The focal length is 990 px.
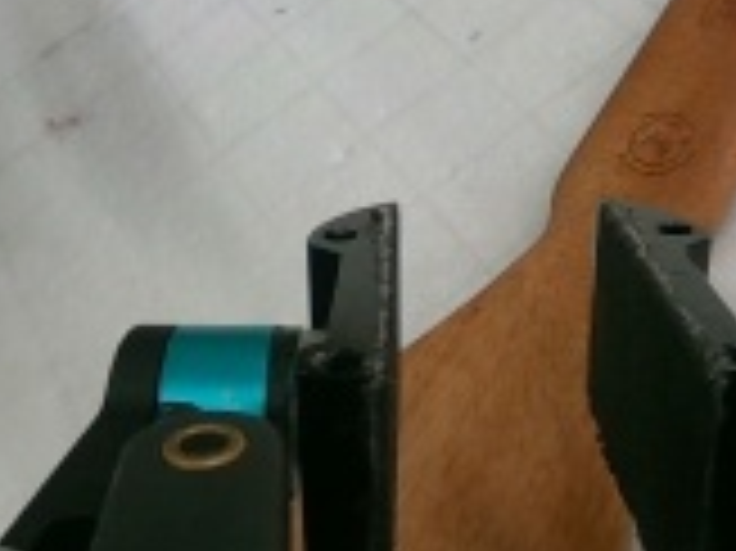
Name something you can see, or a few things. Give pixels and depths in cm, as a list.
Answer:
- flat brown wooden rice paddle [503, 458]: 12.4 cm

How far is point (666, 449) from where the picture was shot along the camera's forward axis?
0.08m

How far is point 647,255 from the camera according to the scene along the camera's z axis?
84mm

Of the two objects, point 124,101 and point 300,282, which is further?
point 124,101

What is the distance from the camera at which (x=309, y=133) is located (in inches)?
7.38

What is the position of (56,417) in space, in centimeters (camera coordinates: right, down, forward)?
(-5.5, 2.5, 17.5)

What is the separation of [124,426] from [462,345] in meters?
0.07

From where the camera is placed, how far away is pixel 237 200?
0.19 m

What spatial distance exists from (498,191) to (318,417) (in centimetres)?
9.6

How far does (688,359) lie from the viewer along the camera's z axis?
7.3cm

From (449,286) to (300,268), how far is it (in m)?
0.03

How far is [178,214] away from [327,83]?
39 millimetres

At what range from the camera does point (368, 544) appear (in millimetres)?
75

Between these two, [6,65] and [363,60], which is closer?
[363,60]

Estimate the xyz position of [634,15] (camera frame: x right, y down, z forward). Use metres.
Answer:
(0.048, -0.047, 0.173)

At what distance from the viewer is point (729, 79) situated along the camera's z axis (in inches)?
5.92

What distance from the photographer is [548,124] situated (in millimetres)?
168

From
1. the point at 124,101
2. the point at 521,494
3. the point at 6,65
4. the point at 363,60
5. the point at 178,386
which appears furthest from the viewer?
the point at 6,65
